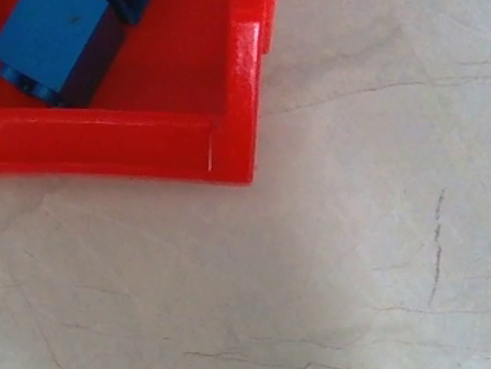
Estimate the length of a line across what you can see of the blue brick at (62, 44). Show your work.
True size ≈ 4.0 cm
Opposite edges: (11, 15), (106, 69)
Apparent size = √((106 − 11)² + (69 − 15)²) = 109 px
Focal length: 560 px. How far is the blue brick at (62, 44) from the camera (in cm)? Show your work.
Depth = focal length × true size / apparent size = 560 × 4.0 / 109 = 20.6 cm
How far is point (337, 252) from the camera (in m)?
0.222
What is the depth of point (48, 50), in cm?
20.2
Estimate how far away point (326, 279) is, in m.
0.222
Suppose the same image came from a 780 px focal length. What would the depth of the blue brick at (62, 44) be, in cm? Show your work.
Depth = focal length × true size / apparent size = 780 × 4.0 / 109 = 28.6 cm
